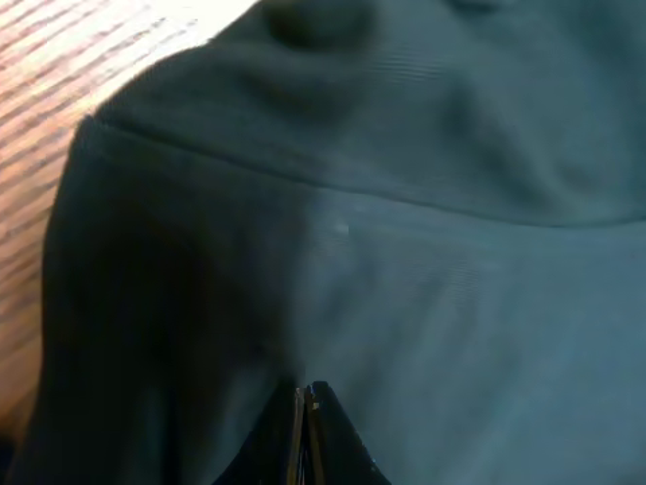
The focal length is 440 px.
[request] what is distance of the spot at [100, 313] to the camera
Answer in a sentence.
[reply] The spot at [100, 313] is at a depth of 10.9 cm.
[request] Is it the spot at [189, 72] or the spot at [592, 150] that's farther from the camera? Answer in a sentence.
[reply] Between the spot at [189, 72] and the spot at [592, 150], the object deeper in the scene is the spot at [592, 150].
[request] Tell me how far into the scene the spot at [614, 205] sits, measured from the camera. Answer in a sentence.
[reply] The distance between the lens and the spot at [614, 205] is 13.6 cm.
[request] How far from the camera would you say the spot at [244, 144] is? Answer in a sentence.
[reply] The picture puts the spot at [244, 144] at a depth of 10.9 cm.
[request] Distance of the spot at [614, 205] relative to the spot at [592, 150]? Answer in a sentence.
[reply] A string stretched from the spot at [592, 150] to the spot at [614, 205] would measure 1.9 cm.
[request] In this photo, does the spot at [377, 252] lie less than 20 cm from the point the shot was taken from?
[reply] yes
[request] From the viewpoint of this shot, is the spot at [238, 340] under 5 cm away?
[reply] no
